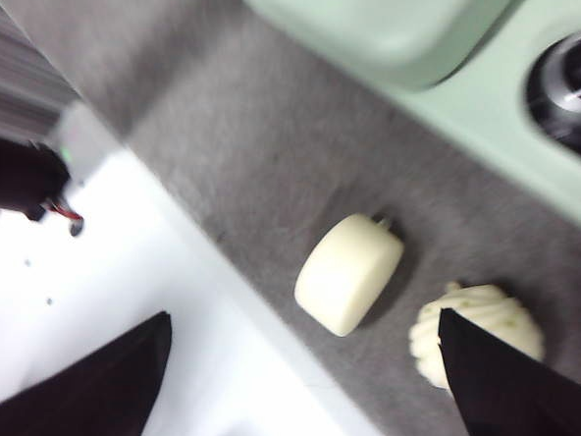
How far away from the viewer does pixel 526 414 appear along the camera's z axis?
80 mm

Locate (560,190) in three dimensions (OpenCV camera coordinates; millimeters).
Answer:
(106, -11, 172)

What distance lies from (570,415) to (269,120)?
269 millimetres

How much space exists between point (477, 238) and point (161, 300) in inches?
8.86

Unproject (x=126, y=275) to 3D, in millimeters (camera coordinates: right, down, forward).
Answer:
(-130, 46, 356)

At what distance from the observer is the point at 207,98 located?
34.6 centimetres

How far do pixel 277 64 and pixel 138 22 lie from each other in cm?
16.6

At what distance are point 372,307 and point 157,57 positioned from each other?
0.28 metres

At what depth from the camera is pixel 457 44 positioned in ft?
0.60

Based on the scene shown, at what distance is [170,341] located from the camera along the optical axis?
12.7 cm

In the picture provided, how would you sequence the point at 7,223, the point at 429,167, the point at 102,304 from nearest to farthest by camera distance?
the point at 429,167
the point at 102,304
the point at 7,223

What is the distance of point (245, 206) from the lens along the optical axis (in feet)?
1.02

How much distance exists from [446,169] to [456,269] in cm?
5.6

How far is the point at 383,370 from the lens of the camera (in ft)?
0.81

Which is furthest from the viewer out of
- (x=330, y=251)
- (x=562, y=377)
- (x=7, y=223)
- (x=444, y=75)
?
(x=7, y=223)

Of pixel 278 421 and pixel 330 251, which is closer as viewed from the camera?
pixel 330 251

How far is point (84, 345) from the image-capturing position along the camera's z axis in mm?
365

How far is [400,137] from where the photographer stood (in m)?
0.26

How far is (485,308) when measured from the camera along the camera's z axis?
0.20m

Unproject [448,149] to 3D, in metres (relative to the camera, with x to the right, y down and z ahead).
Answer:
(0.089, -0.039, 0.248)

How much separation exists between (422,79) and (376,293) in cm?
11.0

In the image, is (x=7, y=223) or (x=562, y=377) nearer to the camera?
(x=562, y=377)
